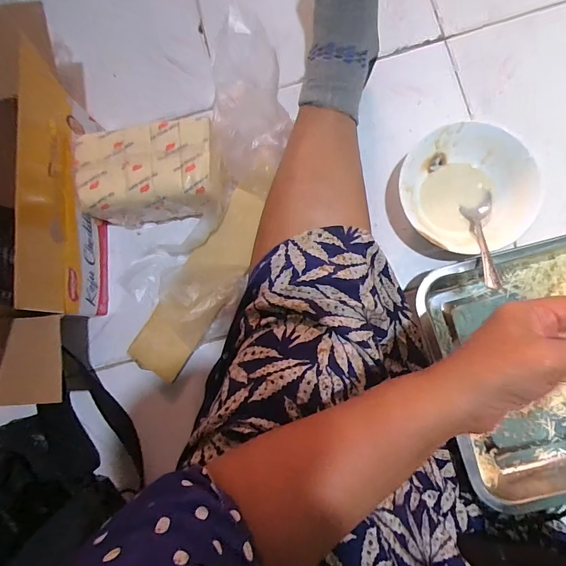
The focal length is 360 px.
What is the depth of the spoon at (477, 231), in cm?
39.2
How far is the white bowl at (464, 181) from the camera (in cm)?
41.8
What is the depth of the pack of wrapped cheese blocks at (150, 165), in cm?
43.4
